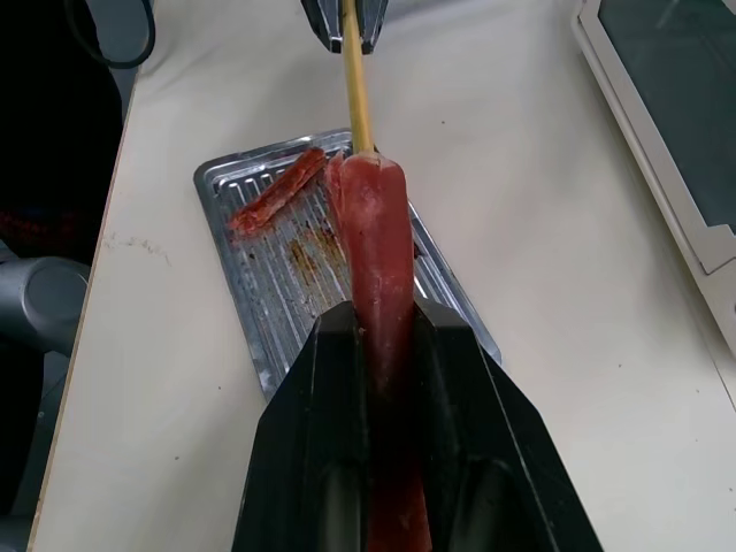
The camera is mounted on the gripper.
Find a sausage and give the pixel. <380, 242>
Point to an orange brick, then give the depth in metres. Orange brick not found.
